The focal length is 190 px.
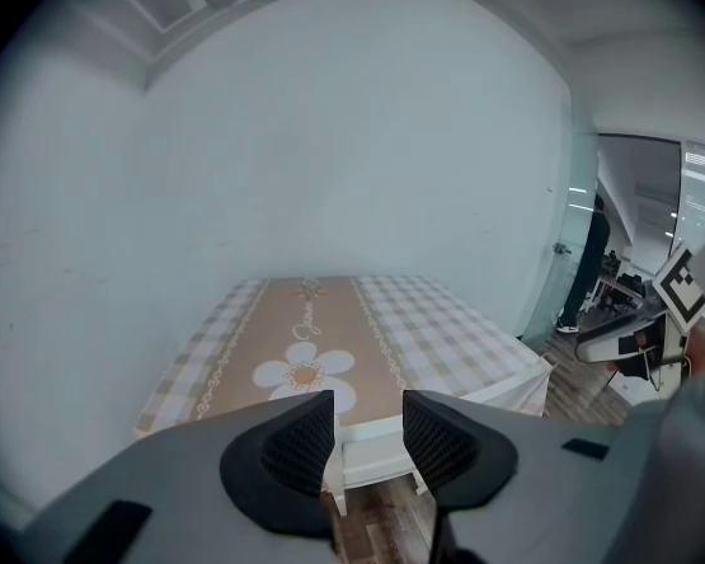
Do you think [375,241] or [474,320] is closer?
[474,320]

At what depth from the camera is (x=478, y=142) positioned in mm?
724

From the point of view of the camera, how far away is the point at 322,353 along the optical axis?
1.137 feet

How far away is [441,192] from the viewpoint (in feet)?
2.587

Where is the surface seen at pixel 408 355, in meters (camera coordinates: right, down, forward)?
(0.108, 0.143, 0.348)

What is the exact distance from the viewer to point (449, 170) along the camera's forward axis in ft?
2.484

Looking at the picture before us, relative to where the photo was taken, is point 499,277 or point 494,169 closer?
point 494,169

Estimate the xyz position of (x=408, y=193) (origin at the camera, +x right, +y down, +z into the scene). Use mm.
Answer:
(230, -380, 763)

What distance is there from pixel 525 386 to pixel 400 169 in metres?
0.839

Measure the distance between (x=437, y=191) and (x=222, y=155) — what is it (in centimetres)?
87.3

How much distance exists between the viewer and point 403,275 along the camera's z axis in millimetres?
887

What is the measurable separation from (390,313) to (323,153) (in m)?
0.618

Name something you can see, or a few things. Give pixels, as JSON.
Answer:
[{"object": "chair rail", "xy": [376, 454]}]

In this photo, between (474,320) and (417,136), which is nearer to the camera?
(474,320)

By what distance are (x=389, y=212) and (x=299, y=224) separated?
36.6 cm

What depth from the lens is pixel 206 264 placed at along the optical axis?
2.260 ft

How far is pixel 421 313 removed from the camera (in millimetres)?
505

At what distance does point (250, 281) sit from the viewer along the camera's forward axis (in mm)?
668
